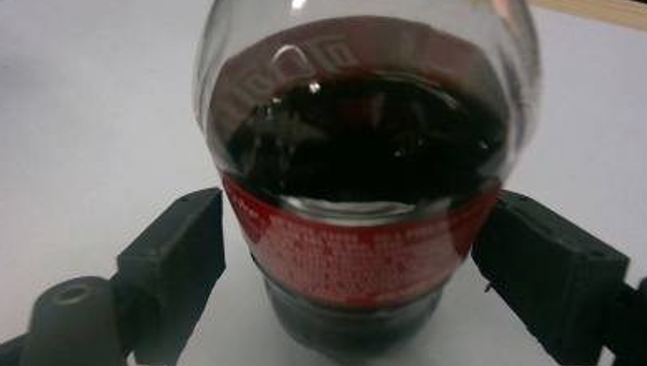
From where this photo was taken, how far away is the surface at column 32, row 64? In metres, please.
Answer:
I'd estimate 0.279 metres.
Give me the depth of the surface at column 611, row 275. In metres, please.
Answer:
The camera is 0.065 metres from the surface at column 611, row 275.
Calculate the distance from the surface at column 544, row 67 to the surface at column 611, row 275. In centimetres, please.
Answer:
approx 21.9 centimetres
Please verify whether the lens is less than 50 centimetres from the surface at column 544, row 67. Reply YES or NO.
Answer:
YES.
